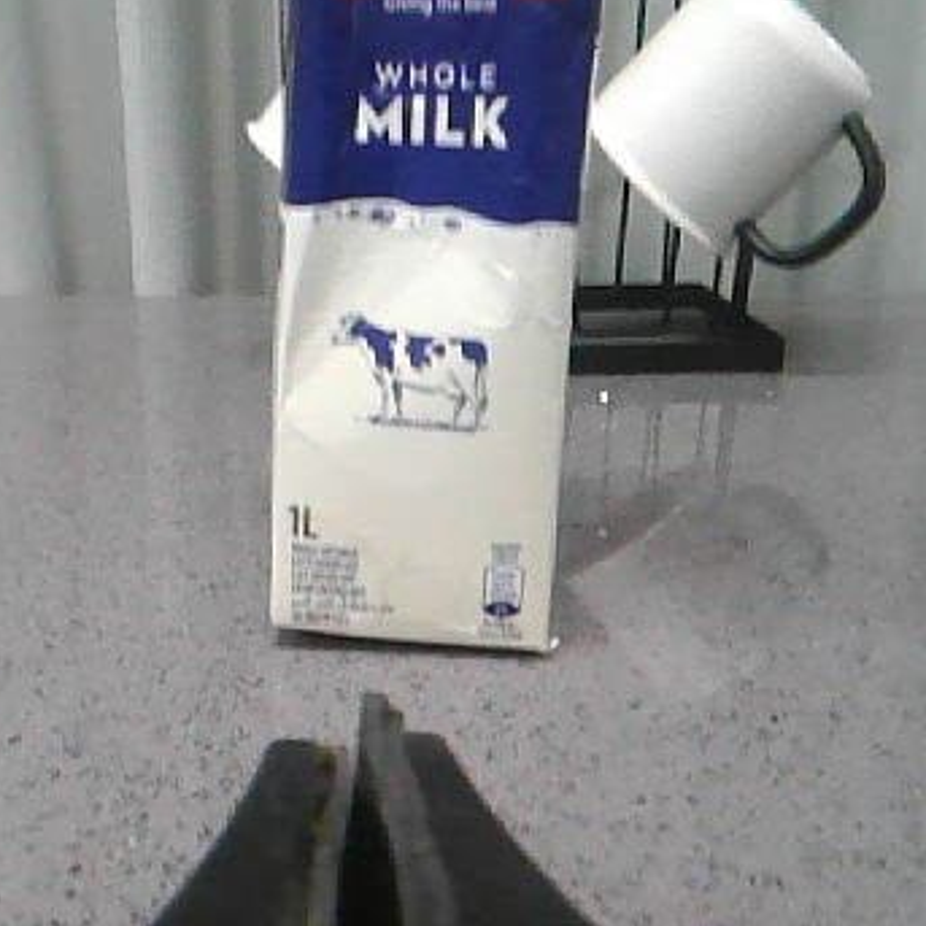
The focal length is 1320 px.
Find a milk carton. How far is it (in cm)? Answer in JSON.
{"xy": [438, 82], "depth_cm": 30.4}
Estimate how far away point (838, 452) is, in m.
0.507
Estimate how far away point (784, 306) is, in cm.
73.9
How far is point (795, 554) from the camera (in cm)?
41.4
